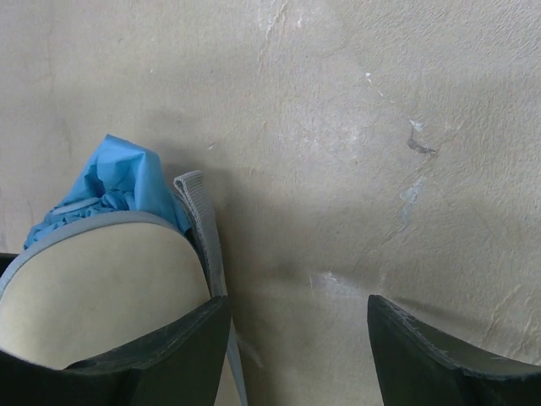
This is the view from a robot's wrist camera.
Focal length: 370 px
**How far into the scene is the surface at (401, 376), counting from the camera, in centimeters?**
Depth: 10.4 centimeters.

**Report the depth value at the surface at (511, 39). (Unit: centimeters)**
I'd estimate 11.7 centimeters.

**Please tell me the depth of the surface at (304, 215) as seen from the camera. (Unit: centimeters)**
I'd estimate 17.0 centimeters.

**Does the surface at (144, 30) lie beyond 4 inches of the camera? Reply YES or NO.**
YES

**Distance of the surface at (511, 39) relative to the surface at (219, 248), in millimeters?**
Approximately 147 millimeters.

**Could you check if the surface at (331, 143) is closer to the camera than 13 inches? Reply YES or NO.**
YES

